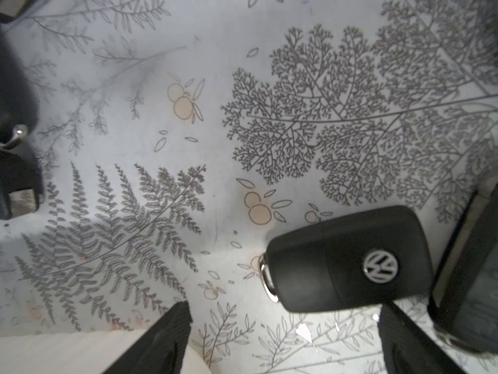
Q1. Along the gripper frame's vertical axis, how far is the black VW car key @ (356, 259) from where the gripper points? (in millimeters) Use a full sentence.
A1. The gripper's vertical error to the black VW car key @ (356, 259), expressed in its own frame, is 23 mm up.

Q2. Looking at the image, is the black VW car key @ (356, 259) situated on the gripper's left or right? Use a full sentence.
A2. With the gripper as reference, the black VW car key @ (356, 259) sits to the right.

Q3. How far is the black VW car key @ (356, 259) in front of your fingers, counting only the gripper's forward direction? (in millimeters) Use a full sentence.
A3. Along the gripper's pointing direction, the black VW car key @ (356, 259) lies ahead of the fingertips by 6 mm.

